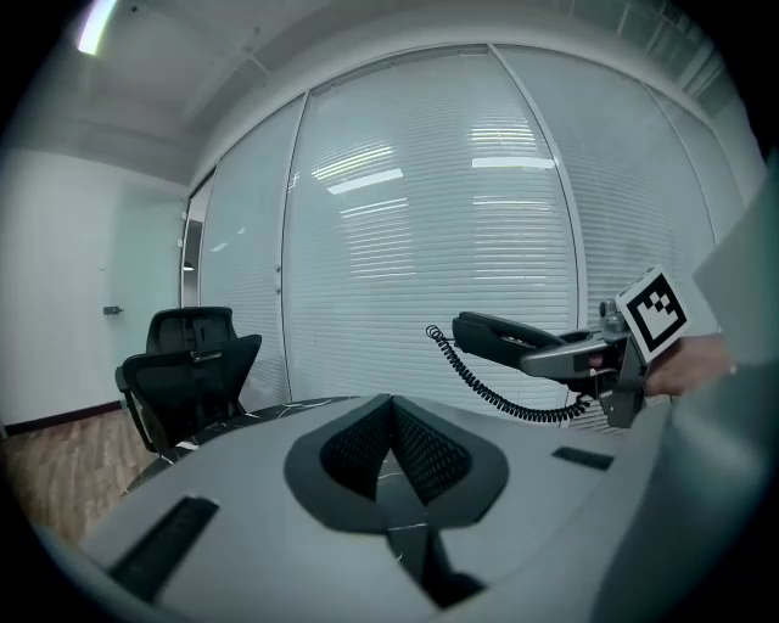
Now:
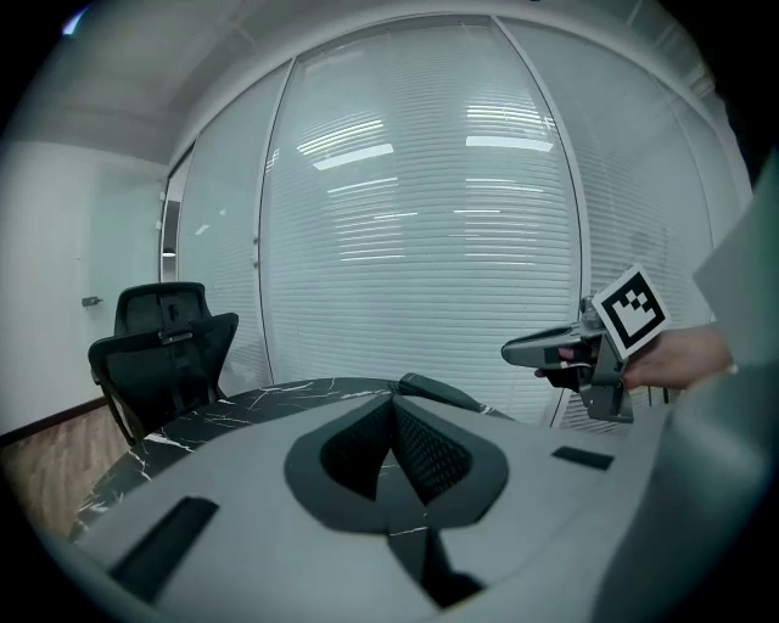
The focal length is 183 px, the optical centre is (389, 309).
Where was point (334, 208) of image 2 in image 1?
[348, 231]
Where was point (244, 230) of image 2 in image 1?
[263, 249]
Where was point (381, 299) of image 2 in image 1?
[394, 314]
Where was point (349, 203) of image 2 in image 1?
[362, 226]
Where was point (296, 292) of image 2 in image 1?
[315, 307]
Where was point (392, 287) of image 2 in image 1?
[403, 303]
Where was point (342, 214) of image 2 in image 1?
[356, 236]
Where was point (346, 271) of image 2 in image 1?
[361, 289]
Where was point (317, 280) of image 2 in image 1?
[334, 296]
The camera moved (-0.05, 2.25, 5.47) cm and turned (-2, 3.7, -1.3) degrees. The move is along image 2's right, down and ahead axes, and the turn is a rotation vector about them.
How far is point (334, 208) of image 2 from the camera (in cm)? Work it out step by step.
In image 1: (348, 231)
Lens distortion: too large to triangulate
Depth by eye: about 52.7 cm
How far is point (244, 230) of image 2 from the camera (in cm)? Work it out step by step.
In image 1: (263, 249)
Lens distortion: too large to triangulate
Depth by eye: about 63.1 cm
